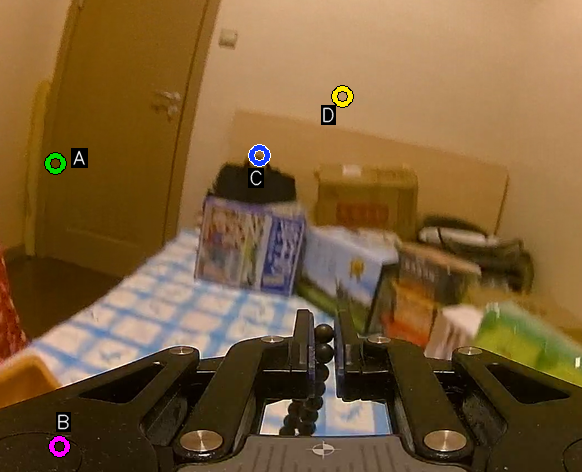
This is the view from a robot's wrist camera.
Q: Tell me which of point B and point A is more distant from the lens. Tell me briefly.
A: I'd go with point A.
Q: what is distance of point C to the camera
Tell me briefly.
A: Looks like 1.93 m.
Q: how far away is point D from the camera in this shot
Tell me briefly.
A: 1.88 m from the camera.
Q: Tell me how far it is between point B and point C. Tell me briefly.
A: About 1.93 m.
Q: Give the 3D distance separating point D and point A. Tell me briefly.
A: The distance is about 1.64 m.
